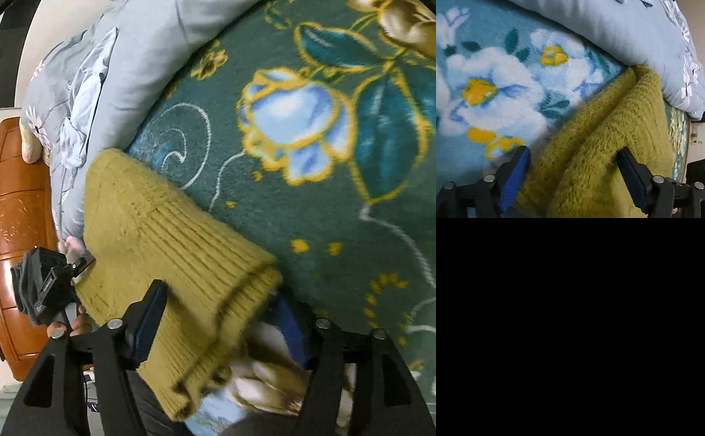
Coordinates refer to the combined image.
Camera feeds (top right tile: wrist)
Operator: At what distance from the camera does the spot at (519, 98) appear? (Unit: cm)
Robot: Close to 11.7 centimetres.
Operator: Depth comparison between the spot at (680, 164) and the mustard-yellow knit sweater at (609, 144): which is farther?
Robot: The spot at (680, 164) is farther.
Operator: closer one? the spot at (498, 19) / the spot at (638, 119)
Robot: The spot at (498, 19) is closer.
Operator: Which is nearer to us in this shot, the spot at (549, 35) or the spot at (450, 46)?
Robot: It looks like the spot at (450, 46) is nearer.
Operator: What is the depth value of the spot at (628, 147)? (Unit: cm)
Robot: Around 11.6 centimetres.
Operator: Give an estimate of the distance between the spot at (628, 147) and the mustard-yellow knit sweater at (609, 144). (Unit: cm)
Robot: Estimated: 2.2 centimetres.
